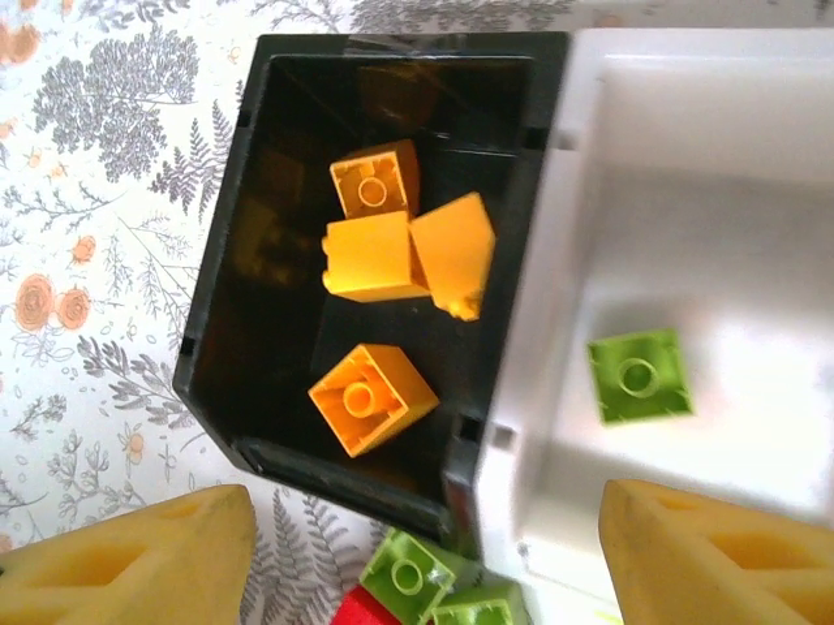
[request] Looking at the image, how far left or right of the fingertips is the black container located at (473, 97), in mm? Reply in plain English.
[reply] For the black container located at (473, 97): 19 mm to the right.
[request] Right or left: which way to slide the gripper toward the white container located at (684, 218)? Tell me briefly.
[reply] Right for the white container located at (684, 218).
[request] What vertical jog, in the tool frame, puts the fingertips in line with the white container located at (684, 218), in mm? Tell me briefly.
[reply] 20 mm up relative to the gripper axis.
[request] Based on the wrist camera image, which vertical direction must the end effector shift to point directly at the black container located at (473, 97)? Tell me briefly.
[reply] The gripper should go up.
